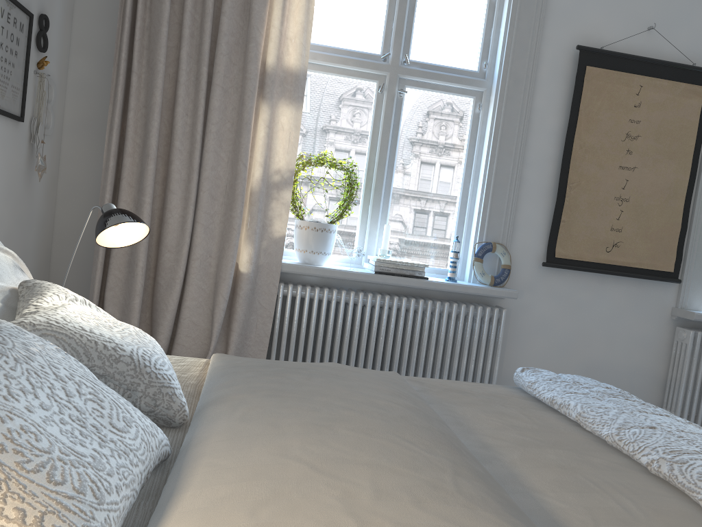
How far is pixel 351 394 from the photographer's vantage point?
4.11 ft

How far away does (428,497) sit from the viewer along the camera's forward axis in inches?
32.4

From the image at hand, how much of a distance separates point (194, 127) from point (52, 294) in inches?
59.2

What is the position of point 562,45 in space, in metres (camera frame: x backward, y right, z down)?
(-3.12, 1.09, -1.17)

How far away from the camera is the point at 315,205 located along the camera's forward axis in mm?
3162

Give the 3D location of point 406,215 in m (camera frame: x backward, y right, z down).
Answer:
(-3.23, 0.29, -0.31)

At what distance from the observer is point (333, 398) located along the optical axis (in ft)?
3.95

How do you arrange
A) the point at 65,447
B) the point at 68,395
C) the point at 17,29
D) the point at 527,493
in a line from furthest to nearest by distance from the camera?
the point at 17,29 → the point at 527,493 → the point at 68,395 → the point at 65,447

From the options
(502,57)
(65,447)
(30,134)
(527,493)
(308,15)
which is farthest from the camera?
(502,57)

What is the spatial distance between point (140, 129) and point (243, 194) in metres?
0.53

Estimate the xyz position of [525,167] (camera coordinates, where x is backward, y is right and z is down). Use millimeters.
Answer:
(-3154, 905, -554)

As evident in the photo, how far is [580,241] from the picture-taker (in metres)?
3.20

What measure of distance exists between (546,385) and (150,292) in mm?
1832

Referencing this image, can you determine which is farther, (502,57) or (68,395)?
(502,57)

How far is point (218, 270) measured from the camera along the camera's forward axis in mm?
2731

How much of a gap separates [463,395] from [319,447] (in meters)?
0.79

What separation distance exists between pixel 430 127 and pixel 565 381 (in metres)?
1.82

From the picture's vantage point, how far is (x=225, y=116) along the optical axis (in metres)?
2.71

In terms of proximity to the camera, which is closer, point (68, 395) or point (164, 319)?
point (68, 395)

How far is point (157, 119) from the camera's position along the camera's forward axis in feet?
8.61

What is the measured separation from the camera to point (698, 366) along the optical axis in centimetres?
326

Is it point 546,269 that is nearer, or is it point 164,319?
point 164,319

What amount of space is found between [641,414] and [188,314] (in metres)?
1.92
